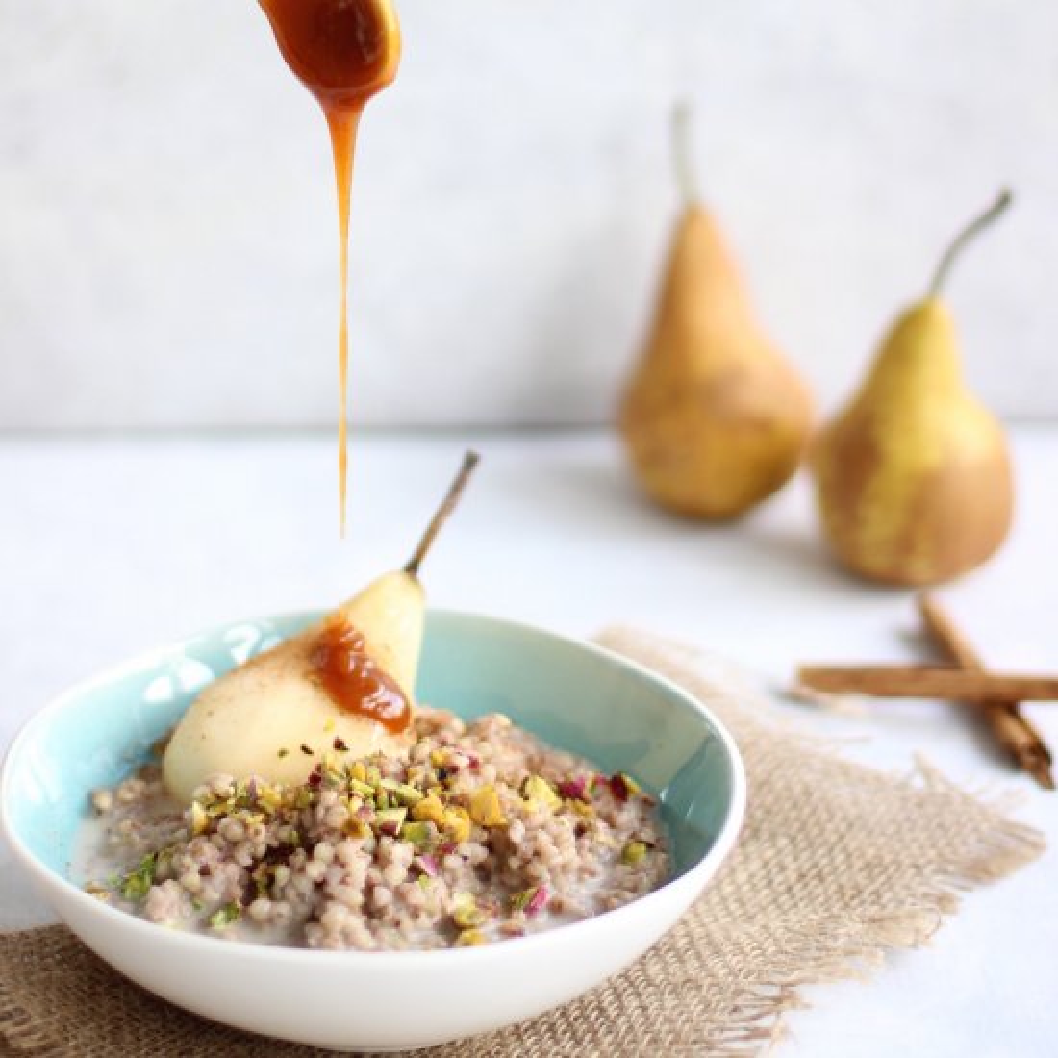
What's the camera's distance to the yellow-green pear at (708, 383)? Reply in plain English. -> The distance from the camera to the yellow-green pear at (708, 383) is 811mm.
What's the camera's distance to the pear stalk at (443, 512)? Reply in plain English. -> The distance from the camera to the pear stalk at (443, 512) is 607mm.
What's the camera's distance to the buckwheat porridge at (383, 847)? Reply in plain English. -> The distance from the camera to the buckwheat porridge at (383, 847) is 513mm.
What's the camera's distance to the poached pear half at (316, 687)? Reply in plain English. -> The distance from the camera to the poached pear half at (316, 687) is 568mm.
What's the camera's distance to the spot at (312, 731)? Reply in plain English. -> The distance from the camera to the spot at (312, 731) is 562mm.
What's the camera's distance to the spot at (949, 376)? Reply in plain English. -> The distance from the camera to the spot at (949, 376) is 770mm.
